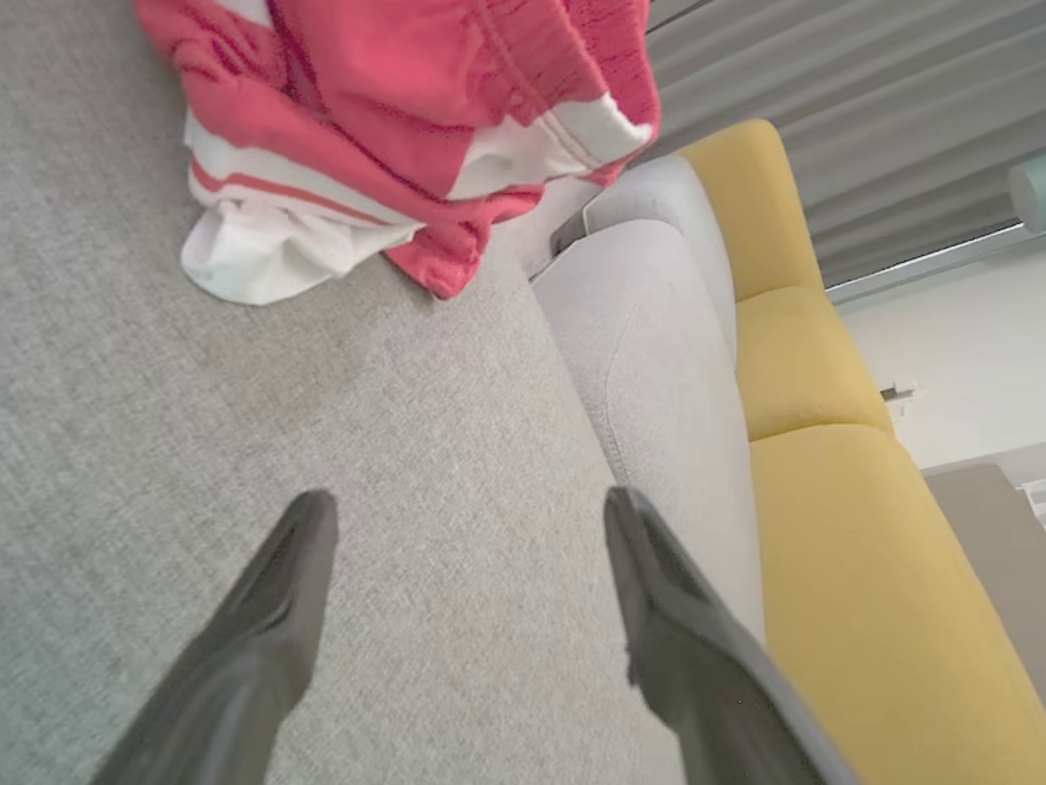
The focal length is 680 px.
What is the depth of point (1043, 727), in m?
0.82
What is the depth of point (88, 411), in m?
0.13
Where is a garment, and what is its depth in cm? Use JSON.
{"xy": [413, 66], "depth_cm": 14.6}
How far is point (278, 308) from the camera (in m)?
0.18
